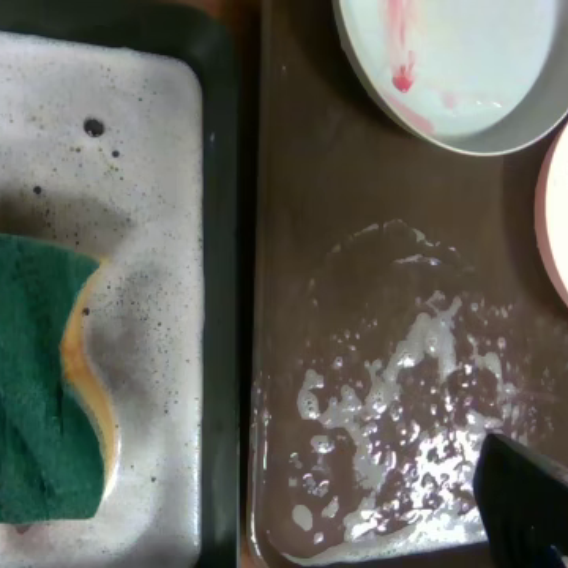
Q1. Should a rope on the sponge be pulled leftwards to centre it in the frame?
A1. No

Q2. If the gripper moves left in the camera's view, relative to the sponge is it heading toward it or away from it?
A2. Toward it

